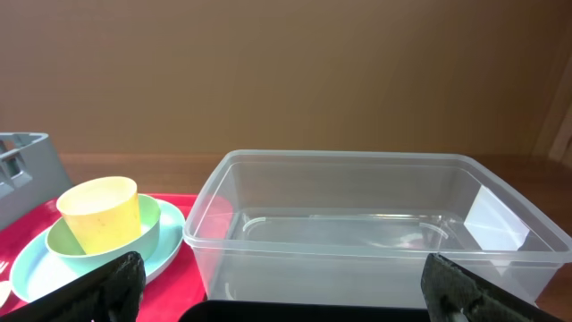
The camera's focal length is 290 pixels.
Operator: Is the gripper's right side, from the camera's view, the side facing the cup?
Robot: No
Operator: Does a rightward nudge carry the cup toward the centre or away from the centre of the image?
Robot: Toward the centre
